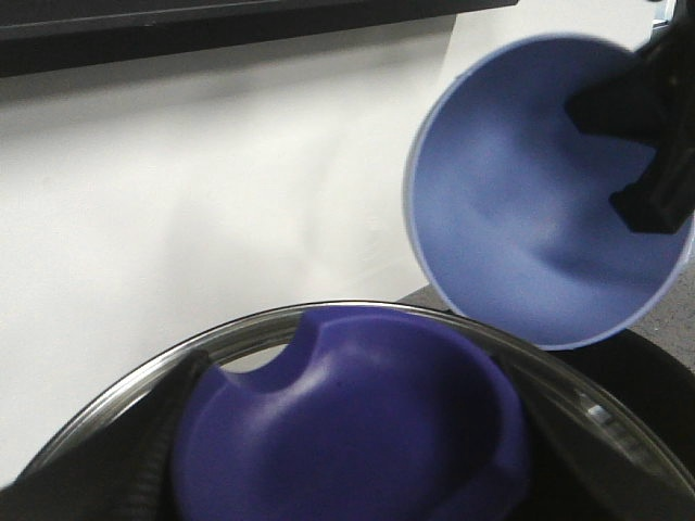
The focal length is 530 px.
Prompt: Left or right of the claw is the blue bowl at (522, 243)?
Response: The answer is right.

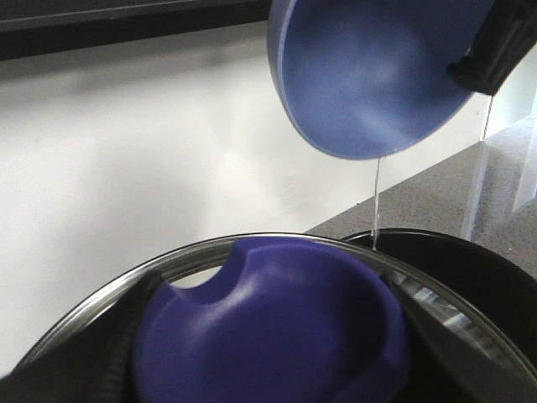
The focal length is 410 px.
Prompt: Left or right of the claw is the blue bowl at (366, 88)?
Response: The answer is right.

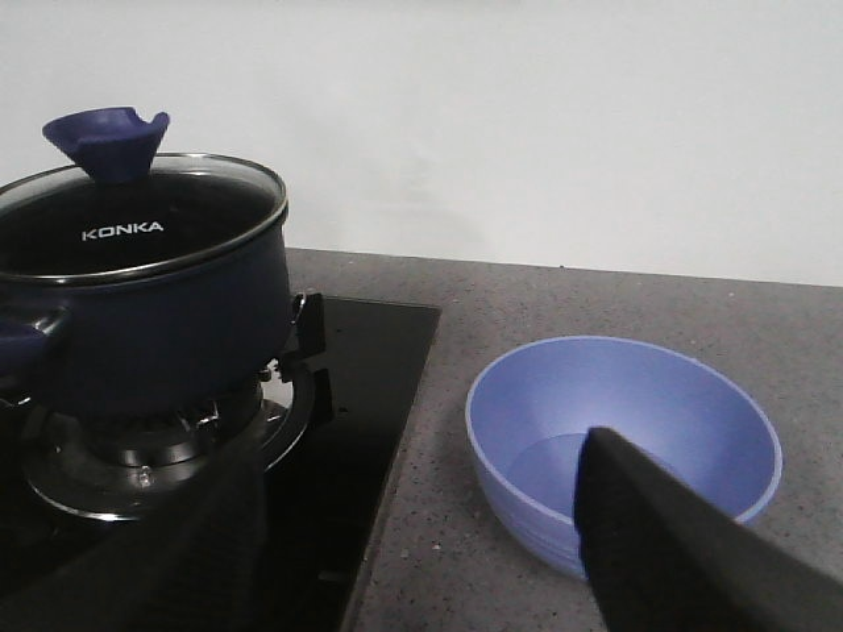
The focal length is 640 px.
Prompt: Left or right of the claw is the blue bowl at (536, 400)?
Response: The answer is right.

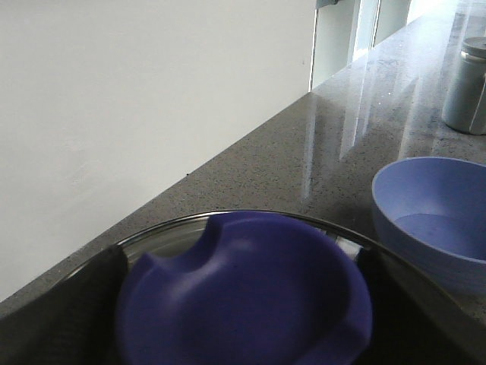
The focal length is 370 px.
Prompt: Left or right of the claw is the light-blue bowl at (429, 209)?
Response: The answer is right.

